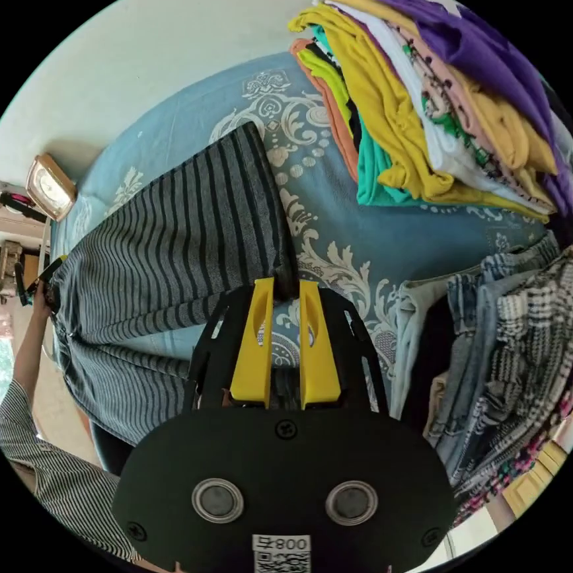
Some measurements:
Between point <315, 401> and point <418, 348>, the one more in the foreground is point <315, 401>.
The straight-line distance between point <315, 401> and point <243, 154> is 29.0 cm.
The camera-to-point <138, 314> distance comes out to 26.0 cm.
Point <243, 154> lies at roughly 22.2 cm from the camera.
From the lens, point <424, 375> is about 12.0 cm away.
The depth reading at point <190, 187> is 24.5 cm.
